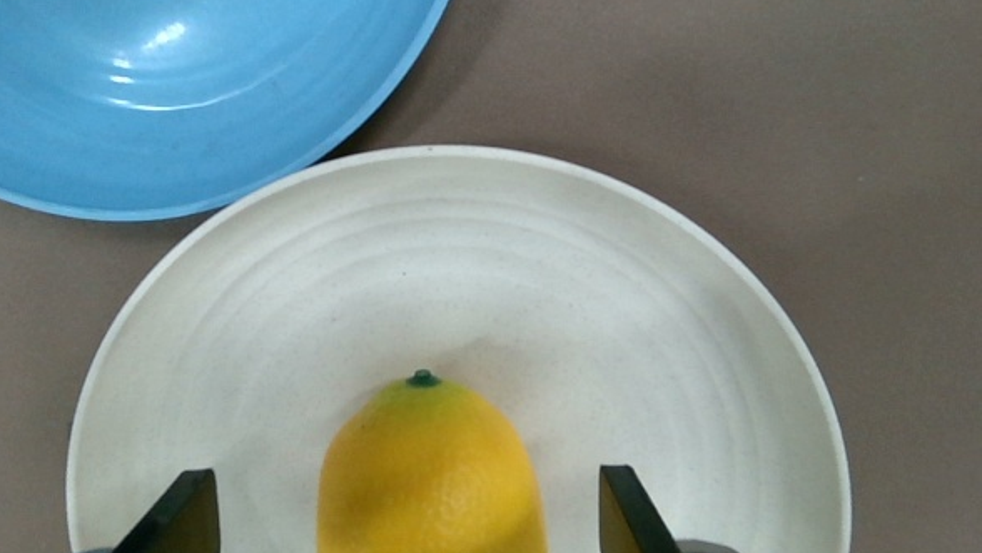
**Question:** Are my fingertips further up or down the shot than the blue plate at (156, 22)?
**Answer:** down

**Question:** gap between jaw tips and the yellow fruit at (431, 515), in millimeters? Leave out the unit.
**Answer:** 14

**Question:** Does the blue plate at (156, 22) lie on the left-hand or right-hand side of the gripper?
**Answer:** left

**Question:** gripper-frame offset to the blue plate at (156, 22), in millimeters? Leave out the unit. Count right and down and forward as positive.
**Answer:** -74, -120, 35

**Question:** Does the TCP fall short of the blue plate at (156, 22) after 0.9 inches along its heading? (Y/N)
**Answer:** Y

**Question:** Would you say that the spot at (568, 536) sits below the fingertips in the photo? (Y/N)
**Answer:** Y

